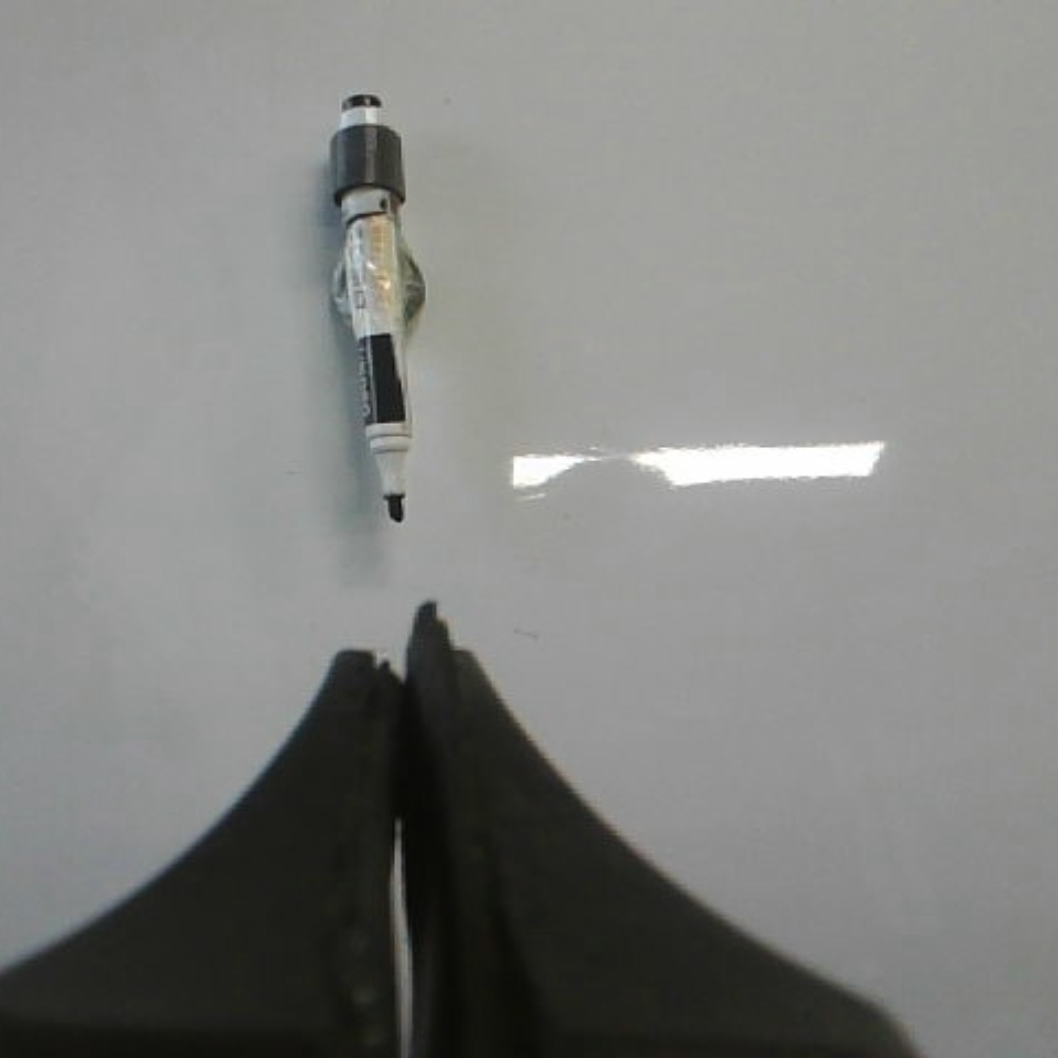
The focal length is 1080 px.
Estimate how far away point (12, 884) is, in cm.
35.4
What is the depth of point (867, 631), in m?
0.351
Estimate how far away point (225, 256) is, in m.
0.370
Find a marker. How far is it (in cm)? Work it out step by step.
Position in the image: (380, 292)
Opposite edges: (347, 101), (406, 455)
Size in the image = sqrt((406 - 347)**2 + (455 - 101)**2) = 359 px
Real size ~ 11.6 cm
Depth = focal length * real size / size in the image = 1080 * 11.6 / 359 = 34.9 cm
